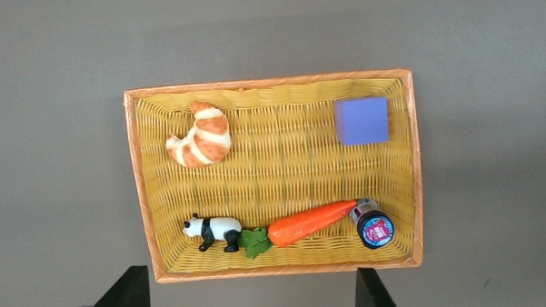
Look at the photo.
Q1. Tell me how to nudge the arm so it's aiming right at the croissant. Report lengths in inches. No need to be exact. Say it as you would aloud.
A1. Three inches to the left / two inches up

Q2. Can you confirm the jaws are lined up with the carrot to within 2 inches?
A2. No

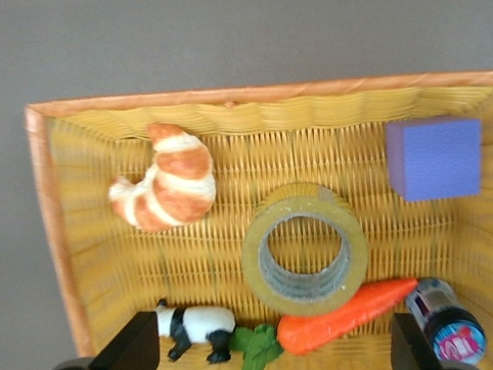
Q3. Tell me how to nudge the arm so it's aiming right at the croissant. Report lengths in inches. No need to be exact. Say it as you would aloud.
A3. Four inches to the left / two inches up

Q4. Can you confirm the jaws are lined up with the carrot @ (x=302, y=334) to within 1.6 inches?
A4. No

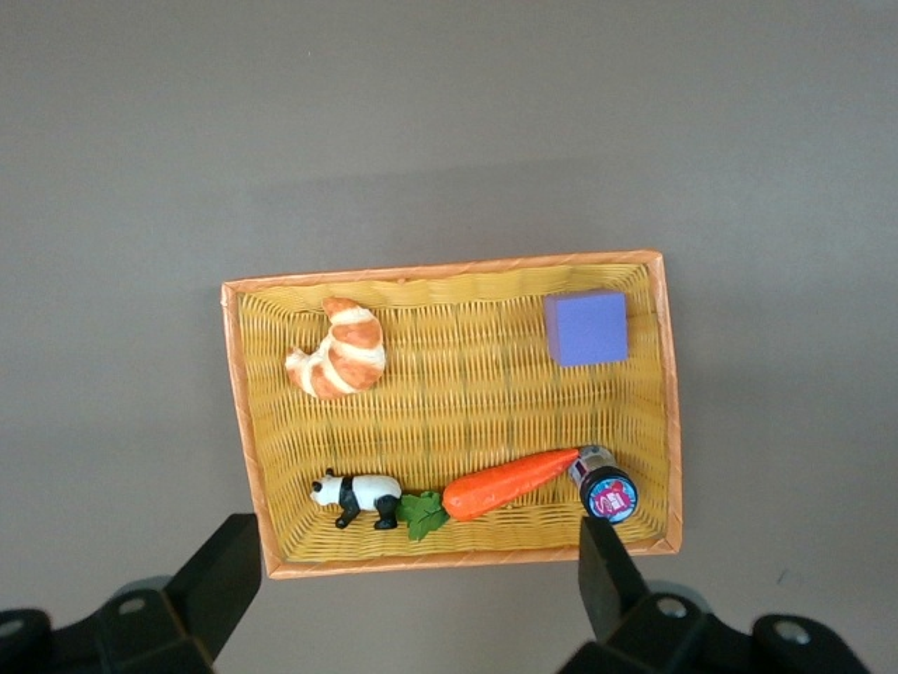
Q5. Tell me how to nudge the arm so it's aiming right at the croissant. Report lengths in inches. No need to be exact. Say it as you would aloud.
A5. Three inches to the left / one inch up

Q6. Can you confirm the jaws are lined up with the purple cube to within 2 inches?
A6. No

